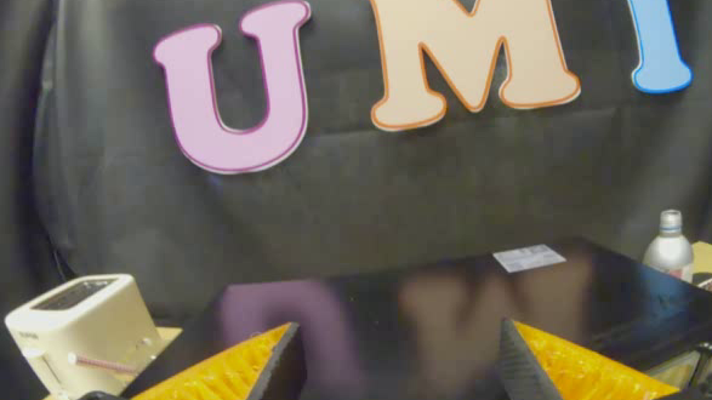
How much further from the camera does the surface at column 208, row 153 appear to be than the surface at column 228, row 361?
1. 1.06 m
2. 0.25 m
3. 0.52 m
4. 2.19 m
3
Say the depth of the surface at column 620, row 354.
1. 0.21 m
2. 0.14 m
2
Report the depth value at the surface at column 280, row 121.
1. 0.90 m
2. 0.41 m
3. 0.61 m
3
Need depth of the surface at column 244, row 251 from the camera.
1. 0.32 m
2. 0.67 m
3. 0.46 m
4. 0.22 m
2
is the camera less than 0.26 m away from the surface at column 118, row 33
1. Yes
2. No
2
Guess how far the surface at column 456, row 246 is from the lens.
1. 0.62 m
2. 0.89 m
3. 0.43 m
4. 0.30 m
1
The surface at column 620, row 354 is how far from the surface at column 208, row 153?
1. 0.21 m
2. 0.64 m
3. 0.37 m
2
